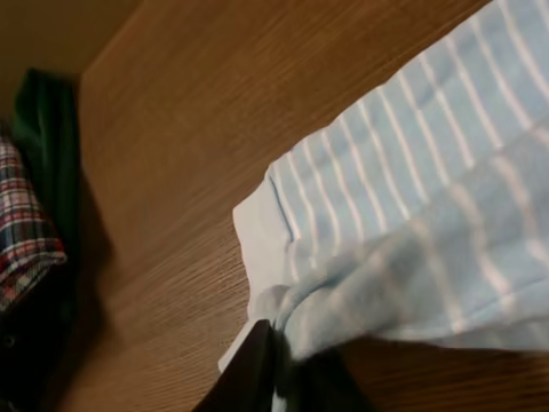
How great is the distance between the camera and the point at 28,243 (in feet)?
0.862

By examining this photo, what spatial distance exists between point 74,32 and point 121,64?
62 mm

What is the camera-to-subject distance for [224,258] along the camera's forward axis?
0.663 feet

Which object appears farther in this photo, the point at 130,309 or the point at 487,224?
the point at 130,309

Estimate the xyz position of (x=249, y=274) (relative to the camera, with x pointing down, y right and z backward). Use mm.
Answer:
(34, -12, -186)

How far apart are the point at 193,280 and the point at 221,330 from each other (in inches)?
1.40

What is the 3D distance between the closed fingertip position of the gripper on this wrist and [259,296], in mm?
82

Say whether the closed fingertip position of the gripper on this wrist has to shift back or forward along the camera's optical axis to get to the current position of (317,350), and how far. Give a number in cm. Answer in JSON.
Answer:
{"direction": "back", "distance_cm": 2.0}

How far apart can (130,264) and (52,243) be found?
6.1 cm

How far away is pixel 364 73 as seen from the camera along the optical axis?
16.5 cm

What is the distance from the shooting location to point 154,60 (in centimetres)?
29.4

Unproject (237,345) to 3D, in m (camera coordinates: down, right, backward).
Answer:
(0.068, -0.018, -0.183)

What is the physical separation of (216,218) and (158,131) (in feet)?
0.322

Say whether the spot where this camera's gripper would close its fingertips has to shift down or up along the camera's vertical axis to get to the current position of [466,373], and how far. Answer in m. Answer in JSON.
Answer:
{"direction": "down", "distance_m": 0.021}

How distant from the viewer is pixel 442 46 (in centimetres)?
14.0

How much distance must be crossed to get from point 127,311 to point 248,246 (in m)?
0.118

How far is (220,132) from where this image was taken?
22.4 cm

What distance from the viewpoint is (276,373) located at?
85 millimetres

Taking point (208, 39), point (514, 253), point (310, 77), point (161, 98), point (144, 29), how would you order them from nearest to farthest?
1. point (514, 253)
2. point (310, 77)
3. point (208, 39)
4. point (161, 98)
5. point (144, 29)

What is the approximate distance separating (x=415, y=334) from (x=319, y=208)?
6.2cm

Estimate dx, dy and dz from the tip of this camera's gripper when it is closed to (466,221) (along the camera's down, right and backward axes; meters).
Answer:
(-0.029, 0.057, -0.020)

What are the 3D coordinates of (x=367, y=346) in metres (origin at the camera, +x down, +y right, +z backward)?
(0.054, 0.036, -0.142)

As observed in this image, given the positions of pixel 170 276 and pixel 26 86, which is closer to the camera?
pixel 170 276

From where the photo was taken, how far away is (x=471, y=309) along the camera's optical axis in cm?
11.1

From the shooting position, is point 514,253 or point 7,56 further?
point 7,56

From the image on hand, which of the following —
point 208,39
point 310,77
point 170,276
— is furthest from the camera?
point 208,39

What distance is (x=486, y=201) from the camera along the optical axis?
0.112 meters
